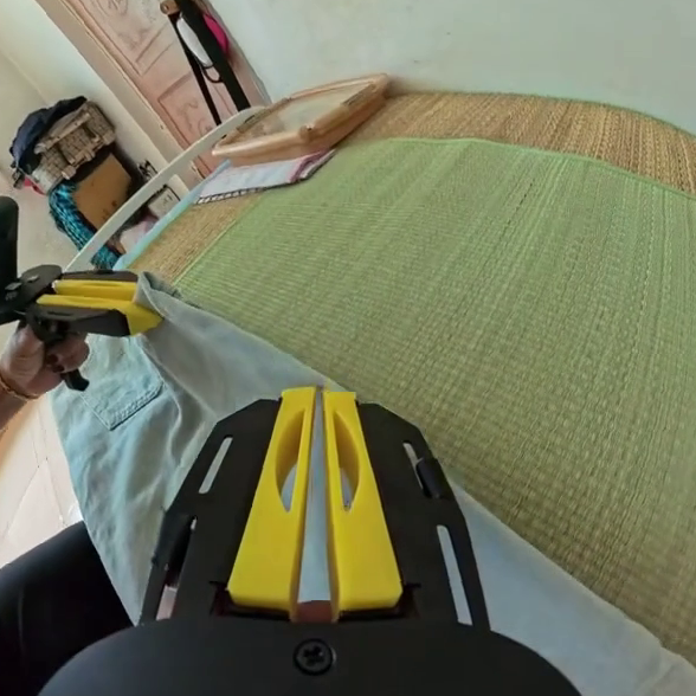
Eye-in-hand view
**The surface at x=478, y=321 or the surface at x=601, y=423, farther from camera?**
The surface at x=478, y=321.

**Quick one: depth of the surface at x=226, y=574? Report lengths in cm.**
5.3 cm.

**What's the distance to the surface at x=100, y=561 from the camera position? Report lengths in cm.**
25.9 cm.

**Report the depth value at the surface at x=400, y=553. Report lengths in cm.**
6.2 cm.

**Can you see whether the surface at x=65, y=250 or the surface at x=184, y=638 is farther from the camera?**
The surface at x=65, y=250.

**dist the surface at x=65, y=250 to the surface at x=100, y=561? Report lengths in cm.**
271.4 cm.

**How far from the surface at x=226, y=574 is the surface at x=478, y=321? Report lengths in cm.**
26.8 cm.

